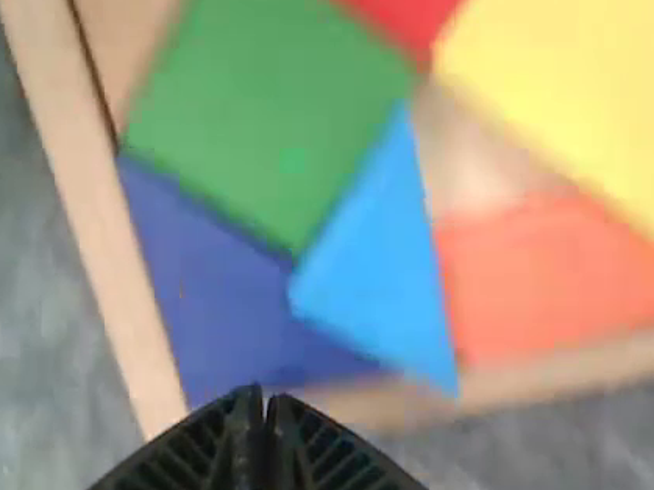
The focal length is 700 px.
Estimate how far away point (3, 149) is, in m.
0.121
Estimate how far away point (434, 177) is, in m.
0.123
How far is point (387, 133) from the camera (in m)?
0.111
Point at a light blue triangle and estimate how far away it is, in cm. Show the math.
Position in the image: (369, 286)
Edges: (294, 274), (434, 250)
Size in the image = √((434 - 294)² + (274 - 250)²) = 142 px
True size ≈ 2.4 cm
Depth = focal length · true size / size in the image = 700 · 2.4 / 142 = 11.8 cm
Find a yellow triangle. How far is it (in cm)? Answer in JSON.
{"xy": [597, 39], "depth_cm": 10.9}
